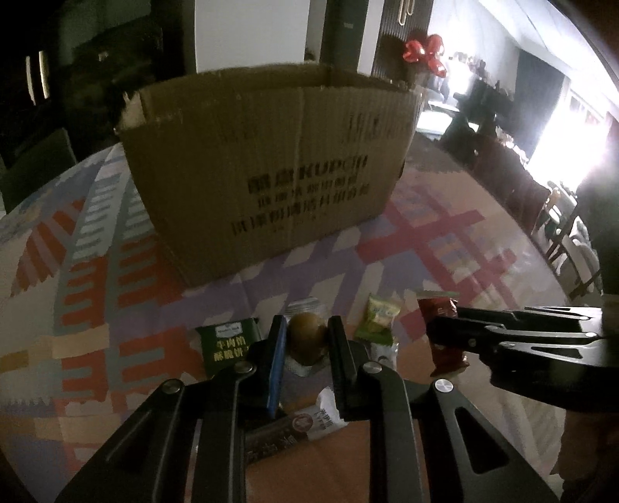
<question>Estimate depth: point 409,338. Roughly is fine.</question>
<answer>19 cm</answer>
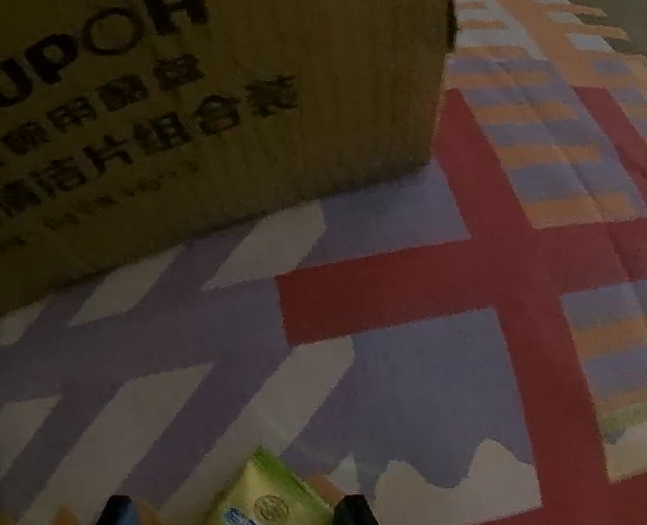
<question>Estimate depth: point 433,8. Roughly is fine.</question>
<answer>11 cm</answer>
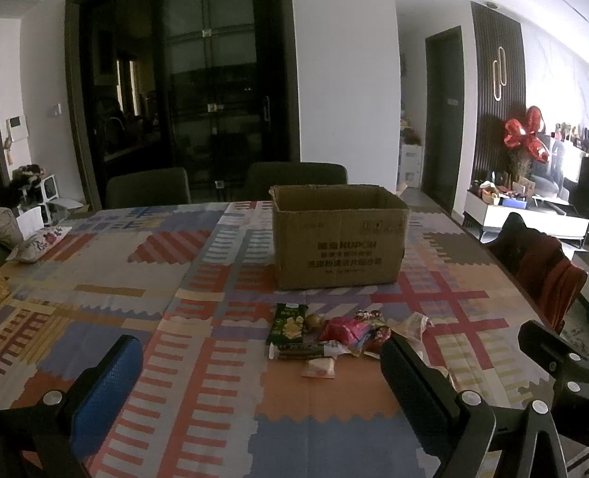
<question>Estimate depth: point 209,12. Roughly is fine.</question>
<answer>130 cm</answer>
